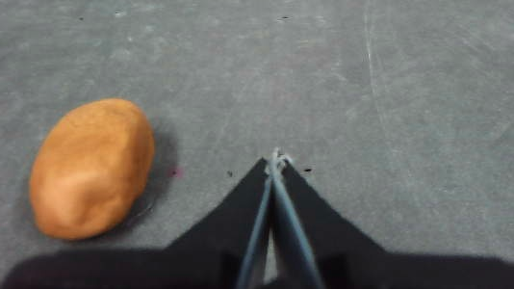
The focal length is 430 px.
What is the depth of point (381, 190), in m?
0.283
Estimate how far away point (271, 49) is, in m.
0.437
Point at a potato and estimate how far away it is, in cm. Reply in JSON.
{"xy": [91, 167], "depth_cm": 22.7}
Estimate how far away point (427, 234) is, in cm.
25.6
